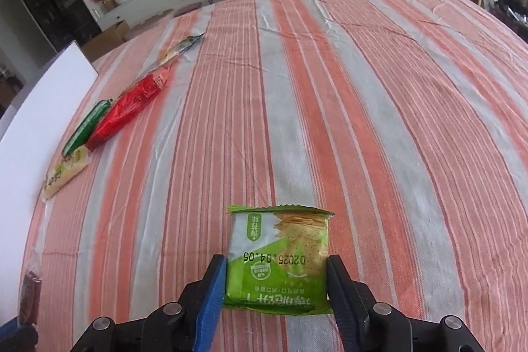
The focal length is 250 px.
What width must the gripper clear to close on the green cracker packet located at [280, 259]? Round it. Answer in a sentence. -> For the green cracker packet located at [280, 259], the width is 4 cm.
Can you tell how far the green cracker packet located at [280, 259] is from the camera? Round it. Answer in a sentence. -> In this image, the depth of the green cracker packet located at [280, 259] is roughly 11 cm.
